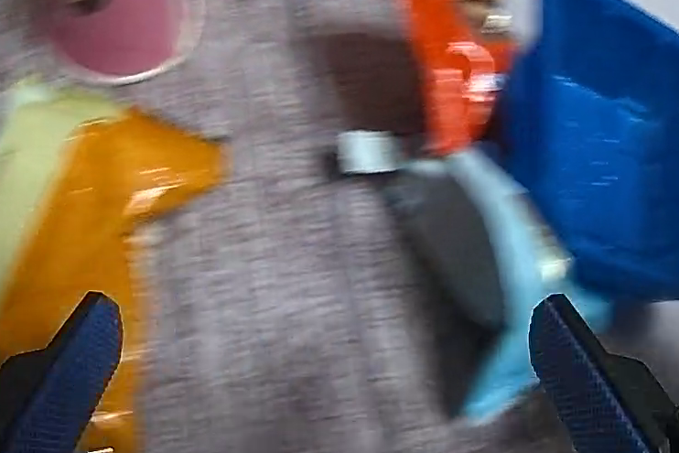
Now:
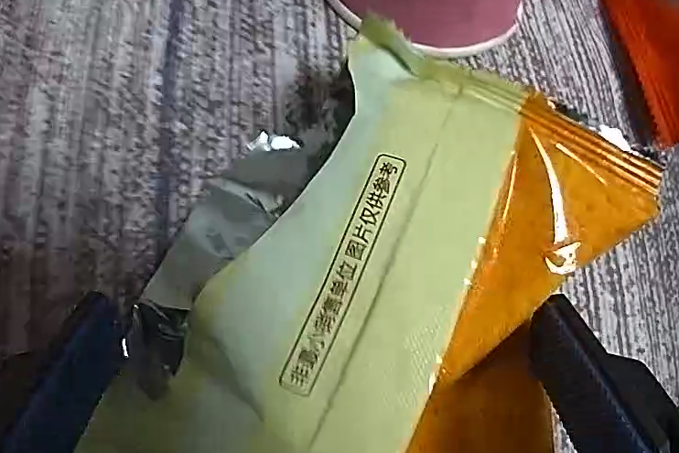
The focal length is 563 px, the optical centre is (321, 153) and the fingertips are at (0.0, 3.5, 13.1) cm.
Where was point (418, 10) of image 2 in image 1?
[92, 54]
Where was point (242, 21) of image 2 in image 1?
out of view
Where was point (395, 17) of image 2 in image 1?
[85, 60]
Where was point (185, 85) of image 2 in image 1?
out of view
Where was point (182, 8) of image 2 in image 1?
out of view
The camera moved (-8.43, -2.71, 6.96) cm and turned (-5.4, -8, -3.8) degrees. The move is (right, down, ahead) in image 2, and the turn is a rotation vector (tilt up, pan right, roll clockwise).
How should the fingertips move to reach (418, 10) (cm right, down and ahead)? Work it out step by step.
Same point in image 1: (92, 54)
Lens distortion: too large to triangulate
Depth by eye ≈ 14.8 cm
Right of the camera = (x - centre x) * depth / focal length = (418 - 321) * 14.8 / 563 = 2.5 cm
Down from the camera = (y - centre y) * depth / focal length = (10 - 153) * 14.8 / 563 = -3.8 cm
From the fingertips = (right, down, depth) - fingertips = (2.5, -3.8, 14.8) - (0.0, 3.5, 13.1) = (2.5, -7.3, 1.7) cm
Between the fingers? no
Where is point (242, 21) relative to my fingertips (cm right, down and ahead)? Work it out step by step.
Same point in image 1: out of view, so can't triangulate
Depth by eye ≈ 15.7 cm
Right of the camera ≈ -2.3 cm
Down from the camera ≈ -3.8 cm
From the fingertips = (right, down, depth) - fingertips = (-2.3, -3.8, 15.7) - (0.0, 3.5, 13.1) = (-2.3, -7.3, 2.6) cm
Between the fingers? no
